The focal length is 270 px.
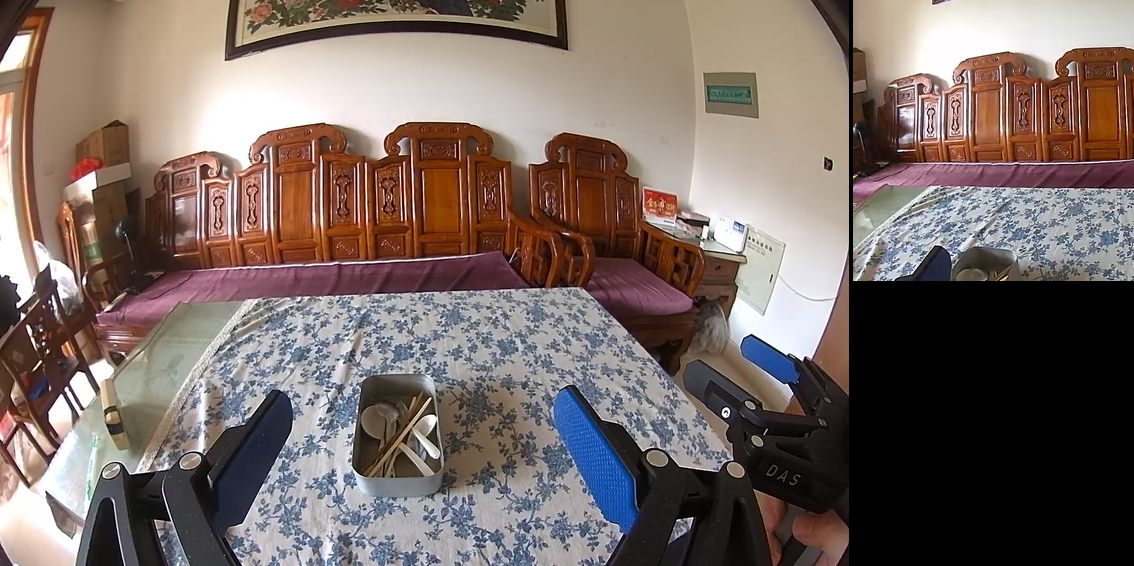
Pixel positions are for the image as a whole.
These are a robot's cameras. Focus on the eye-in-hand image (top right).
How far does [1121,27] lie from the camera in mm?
1346

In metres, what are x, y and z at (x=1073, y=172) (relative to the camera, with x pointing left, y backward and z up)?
(-0.397, -1.286, -0.159)

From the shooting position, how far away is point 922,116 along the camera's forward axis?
1965mm

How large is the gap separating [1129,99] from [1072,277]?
1172mm

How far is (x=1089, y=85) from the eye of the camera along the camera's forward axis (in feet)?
4.750

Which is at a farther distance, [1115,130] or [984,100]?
[984,100]

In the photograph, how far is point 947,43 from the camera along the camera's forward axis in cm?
183.6

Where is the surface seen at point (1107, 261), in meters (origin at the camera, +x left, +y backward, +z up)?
(-0.239, -0.499, -0.260)

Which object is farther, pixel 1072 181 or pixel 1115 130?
pixel 1115 130

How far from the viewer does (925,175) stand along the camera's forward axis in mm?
1632

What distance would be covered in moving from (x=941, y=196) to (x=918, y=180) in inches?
24.47

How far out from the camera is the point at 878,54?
2.128m

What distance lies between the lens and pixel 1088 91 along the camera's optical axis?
1451 mm

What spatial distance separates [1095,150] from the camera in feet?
4.715

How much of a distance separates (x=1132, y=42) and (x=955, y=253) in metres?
1.421

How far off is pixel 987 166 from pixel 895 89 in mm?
1072

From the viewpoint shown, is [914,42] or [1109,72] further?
[914,42]
